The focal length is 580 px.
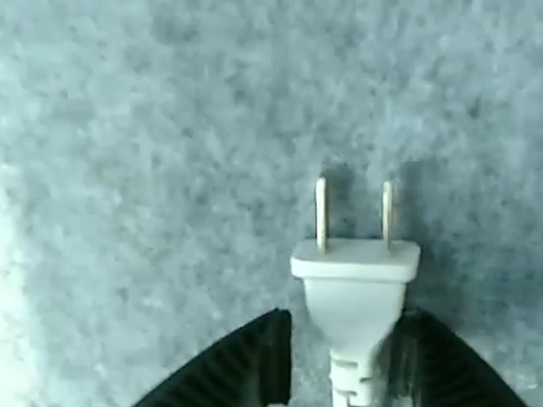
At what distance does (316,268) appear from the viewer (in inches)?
4.34

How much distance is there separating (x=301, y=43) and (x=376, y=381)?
71mm

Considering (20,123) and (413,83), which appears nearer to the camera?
(413,83)

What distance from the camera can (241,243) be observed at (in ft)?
0.425

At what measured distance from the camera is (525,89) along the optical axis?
10.5cm

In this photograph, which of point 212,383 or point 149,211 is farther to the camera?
point 149,211

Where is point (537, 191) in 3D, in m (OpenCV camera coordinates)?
(0.052, -0.002, 0.111)

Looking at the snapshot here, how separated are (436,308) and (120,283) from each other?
0.240 ft

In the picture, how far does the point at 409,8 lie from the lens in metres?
0.105

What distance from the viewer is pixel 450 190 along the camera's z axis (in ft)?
0.376

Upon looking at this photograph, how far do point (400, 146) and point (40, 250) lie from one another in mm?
87

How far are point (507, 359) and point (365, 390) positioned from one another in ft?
0.111

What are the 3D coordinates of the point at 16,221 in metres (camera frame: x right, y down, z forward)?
(-0.058, 0.004, 0.141)

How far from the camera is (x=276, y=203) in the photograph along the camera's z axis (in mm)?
124

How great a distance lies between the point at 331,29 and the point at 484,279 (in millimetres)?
60

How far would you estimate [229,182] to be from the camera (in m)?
0.125

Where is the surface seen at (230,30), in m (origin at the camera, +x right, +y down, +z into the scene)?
(-0.008, -0.033, 0.114)

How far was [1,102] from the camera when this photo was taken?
0.130 m

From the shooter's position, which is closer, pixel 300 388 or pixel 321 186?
pixel 321 186

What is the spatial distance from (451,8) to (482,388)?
0.067 m

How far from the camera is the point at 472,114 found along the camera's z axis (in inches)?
4.27
